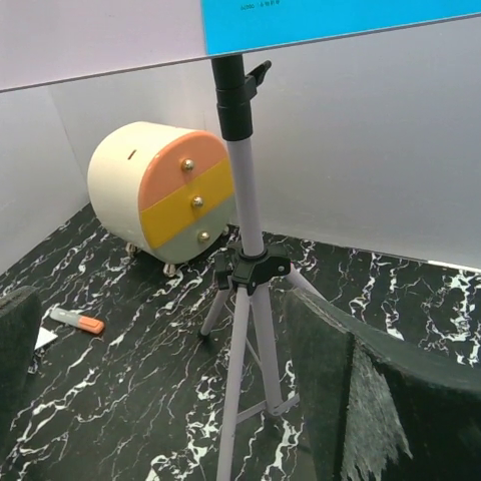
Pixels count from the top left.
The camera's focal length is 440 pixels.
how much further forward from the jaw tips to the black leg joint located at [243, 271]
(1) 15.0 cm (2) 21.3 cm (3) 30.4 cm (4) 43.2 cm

(1) 15.0 cm

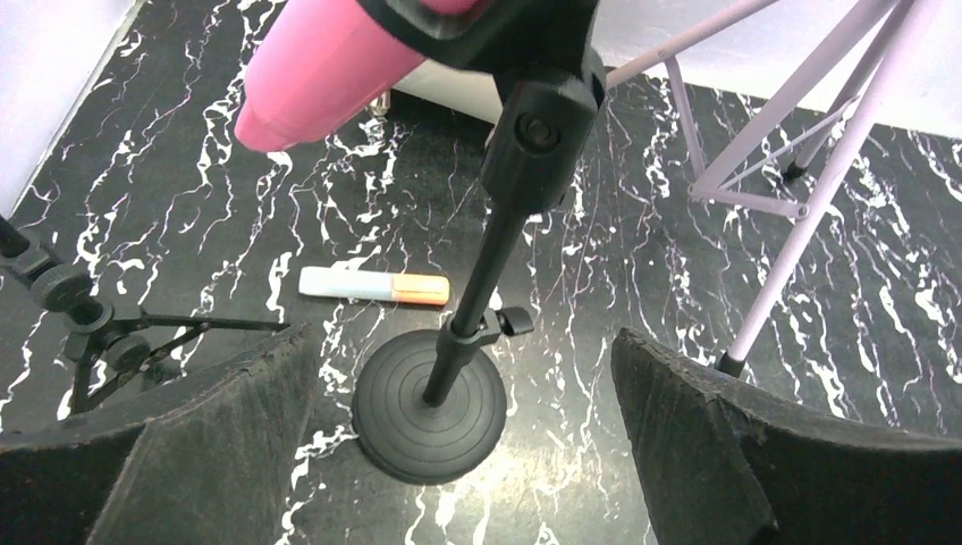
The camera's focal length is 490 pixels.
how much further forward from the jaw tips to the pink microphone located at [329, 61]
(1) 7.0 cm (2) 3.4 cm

(2) 3.4 cm

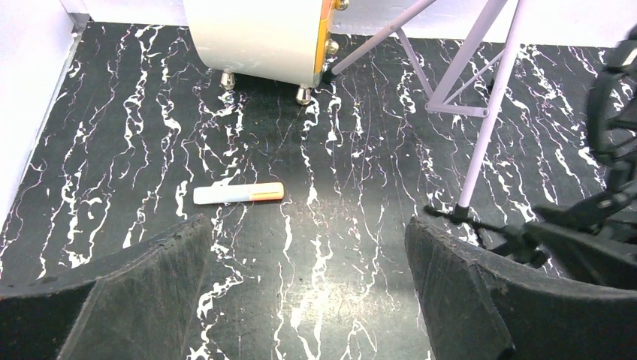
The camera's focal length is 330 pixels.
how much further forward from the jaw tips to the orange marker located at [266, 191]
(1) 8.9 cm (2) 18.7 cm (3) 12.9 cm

(2) 18.7 cm

